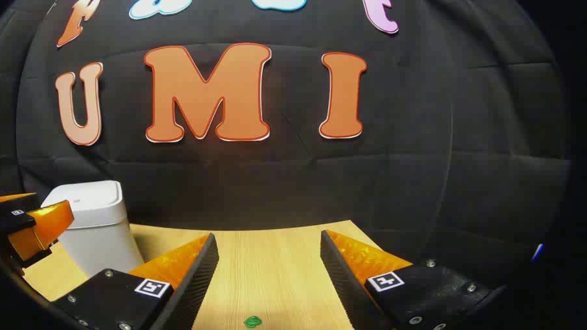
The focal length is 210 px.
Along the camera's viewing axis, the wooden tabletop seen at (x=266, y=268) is 46.9 cm out.
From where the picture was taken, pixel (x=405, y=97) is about 69.2 cm away.
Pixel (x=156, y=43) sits 39.9 cm from the camera.
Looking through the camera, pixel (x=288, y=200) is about 65.2 cm away.
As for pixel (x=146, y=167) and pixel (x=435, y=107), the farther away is pixel (x=435, y=107).
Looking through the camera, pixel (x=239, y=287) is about 38.4 cm away.
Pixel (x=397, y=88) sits 67.2 cm from the camera.
